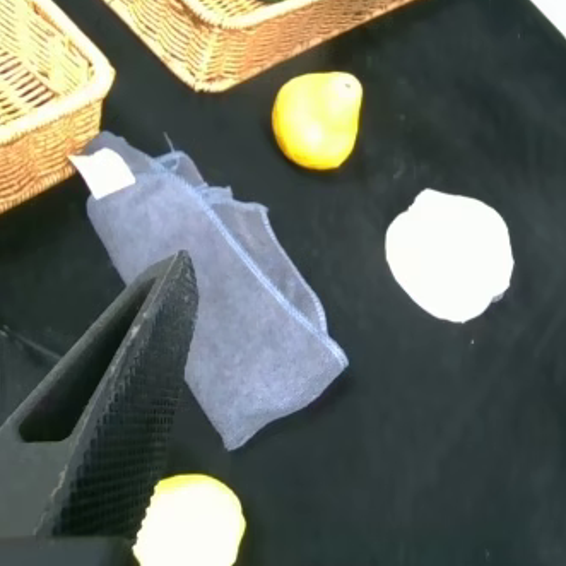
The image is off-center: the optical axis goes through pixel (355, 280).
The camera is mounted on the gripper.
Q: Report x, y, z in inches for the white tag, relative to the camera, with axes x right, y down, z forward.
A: (-6.0, -2.6, 13.0)
